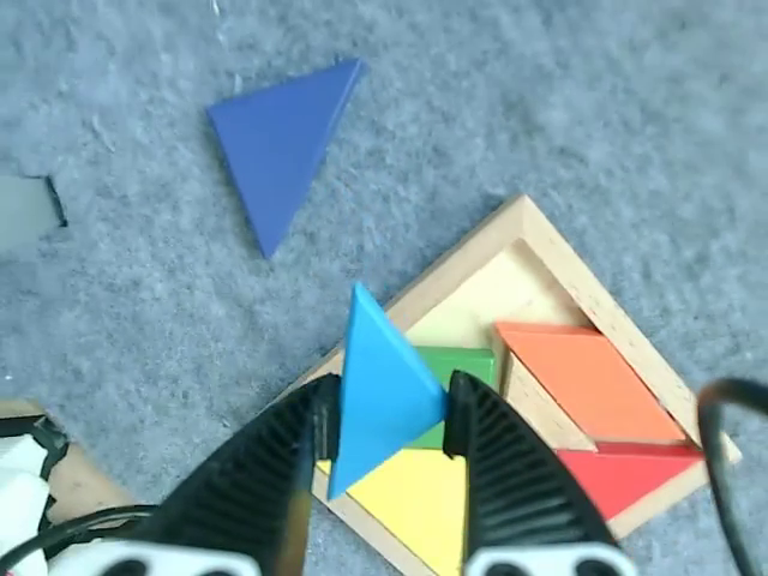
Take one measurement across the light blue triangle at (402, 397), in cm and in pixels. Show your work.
Physical size ≈ 2.3 cm
Edges: (341, 390), (446, 402)
Size in pixels = √((446 - 341)² + (402 - 390)²) = 106 px
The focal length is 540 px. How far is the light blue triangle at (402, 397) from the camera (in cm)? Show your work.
Distance = focal length × physical size / size in pixels = 540 × 2.3 / 106 = 11.7 cm
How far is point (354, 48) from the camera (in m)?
0.154
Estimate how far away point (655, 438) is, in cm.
17.9
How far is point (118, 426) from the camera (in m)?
0.189
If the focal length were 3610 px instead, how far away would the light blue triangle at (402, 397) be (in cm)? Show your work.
Distance = focal length × physical size / size in pixels = 3610 × 2.3 / 106 = 78.3 cm
